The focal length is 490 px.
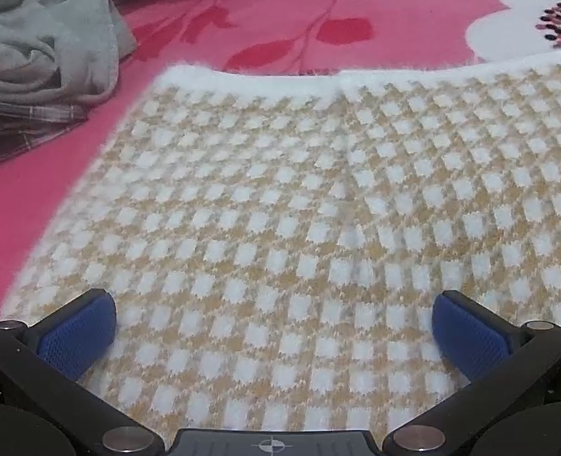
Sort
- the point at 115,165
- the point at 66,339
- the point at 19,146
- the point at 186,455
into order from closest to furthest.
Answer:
the point at 186,455 < the point at 66,339 < the point at 115,165 < the point at 19,146

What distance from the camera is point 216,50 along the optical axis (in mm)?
380

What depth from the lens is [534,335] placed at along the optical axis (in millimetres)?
94

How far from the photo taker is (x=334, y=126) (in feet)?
0.669

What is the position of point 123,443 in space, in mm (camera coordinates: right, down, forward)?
(-22, 31, 63)

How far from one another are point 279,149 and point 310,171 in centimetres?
2.0

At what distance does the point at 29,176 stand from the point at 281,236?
202mm

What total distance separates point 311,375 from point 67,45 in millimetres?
316

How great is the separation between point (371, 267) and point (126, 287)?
81 mm

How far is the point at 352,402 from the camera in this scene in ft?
0.414

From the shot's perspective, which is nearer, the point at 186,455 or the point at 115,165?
the point at 186,455

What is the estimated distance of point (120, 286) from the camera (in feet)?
0.526

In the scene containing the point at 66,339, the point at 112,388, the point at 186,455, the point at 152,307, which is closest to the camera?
the point at 186,455

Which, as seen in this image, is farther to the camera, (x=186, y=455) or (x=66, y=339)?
(x=66, y=339)

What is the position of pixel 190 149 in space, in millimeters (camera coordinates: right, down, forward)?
(-40, -35, 214)

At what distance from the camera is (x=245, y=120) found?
22.0 centimetres

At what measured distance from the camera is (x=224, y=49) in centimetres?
38.1

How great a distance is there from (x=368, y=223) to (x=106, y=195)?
109mm

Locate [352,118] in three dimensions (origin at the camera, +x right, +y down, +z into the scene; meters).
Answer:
(0.030, -0.046, 0.202)

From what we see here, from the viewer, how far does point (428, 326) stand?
0.138 m

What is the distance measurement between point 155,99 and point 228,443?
20.8 centimetres

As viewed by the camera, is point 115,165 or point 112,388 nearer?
point 112,388

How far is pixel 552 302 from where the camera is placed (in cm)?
13.2
